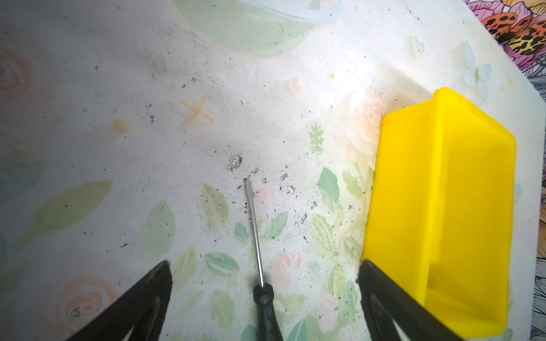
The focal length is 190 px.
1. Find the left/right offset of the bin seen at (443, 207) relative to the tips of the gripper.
29.5 centimetres right.
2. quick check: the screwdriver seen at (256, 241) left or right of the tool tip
Left.
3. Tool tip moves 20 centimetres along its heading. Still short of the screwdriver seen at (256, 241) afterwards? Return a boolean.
False
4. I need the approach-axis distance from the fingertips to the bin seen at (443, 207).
19.0 centimetres.
